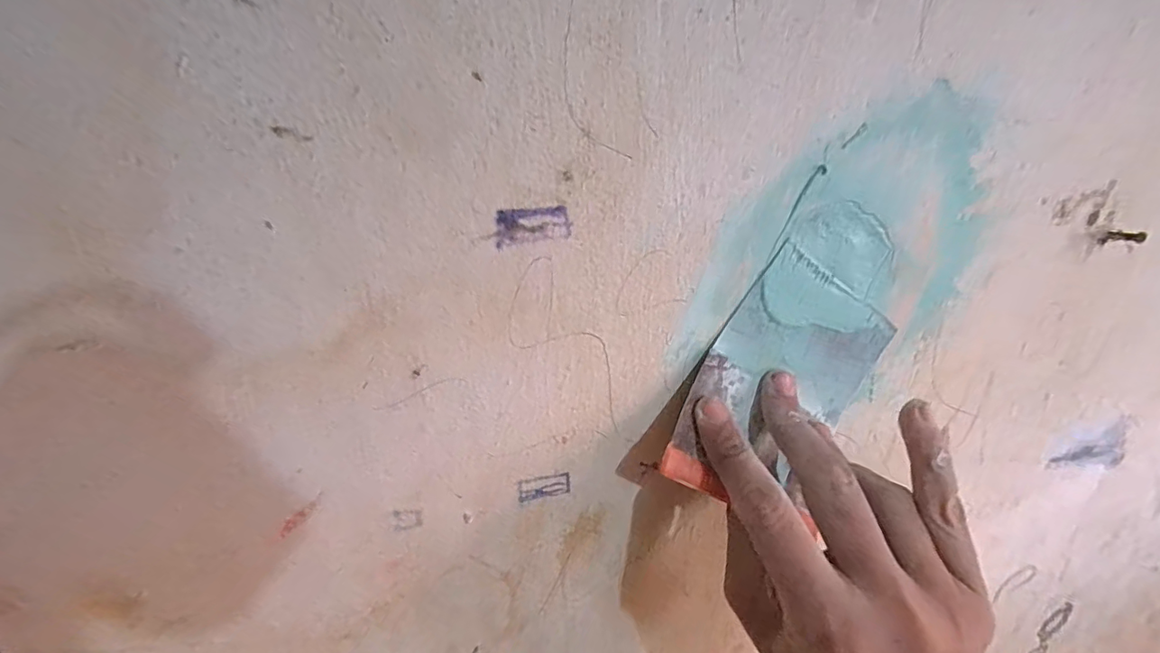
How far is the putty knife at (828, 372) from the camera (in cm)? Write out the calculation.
Edges: (819, 261), (721, 501)
Physical size across the line of sight ≈ 10.6 cm
Size in the image = √((819 - 721)² + (501 - 261)²) = 259 px
Focal length ≈ 510 px
Depth = focal length × physical size / size in the image = 510 × 10.6 / 259 = 20.9 cm
